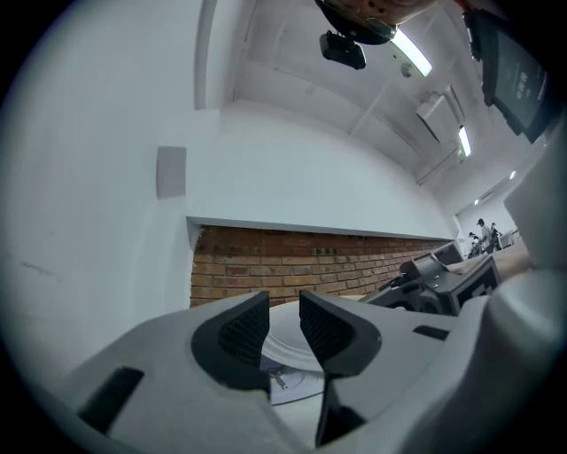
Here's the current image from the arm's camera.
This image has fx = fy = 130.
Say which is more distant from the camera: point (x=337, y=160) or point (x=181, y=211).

Point (x=337, y=160).

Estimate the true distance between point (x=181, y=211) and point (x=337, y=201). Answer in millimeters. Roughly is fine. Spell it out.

Nine hundred eleven millimetres.

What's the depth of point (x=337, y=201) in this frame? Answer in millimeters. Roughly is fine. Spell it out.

Eight hundred eighty-two millimetres.

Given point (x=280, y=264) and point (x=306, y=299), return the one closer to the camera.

Point (x=306, y=299).

